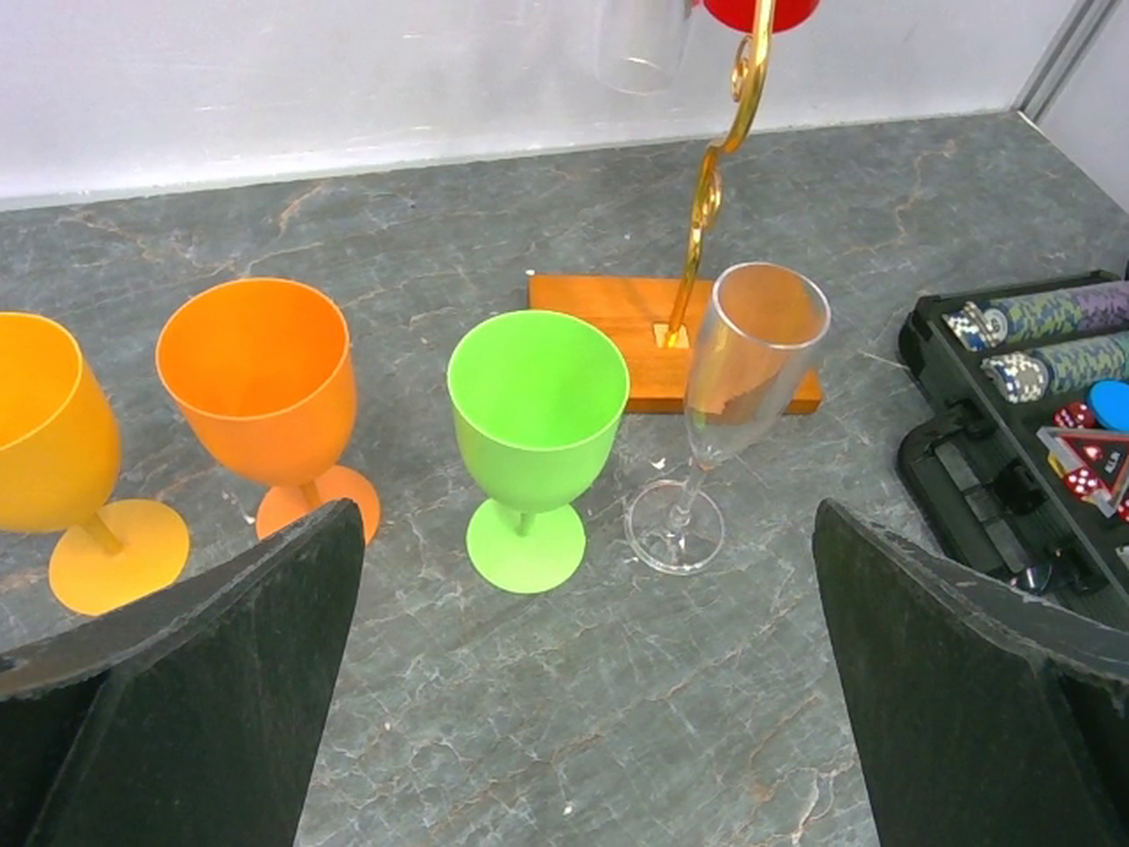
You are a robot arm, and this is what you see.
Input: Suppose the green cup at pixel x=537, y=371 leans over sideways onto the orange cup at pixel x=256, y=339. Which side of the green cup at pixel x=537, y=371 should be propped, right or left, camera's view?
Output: Left
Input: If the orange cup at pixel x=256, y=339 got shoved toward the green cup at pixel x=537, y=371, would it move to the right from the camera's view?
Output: Yes
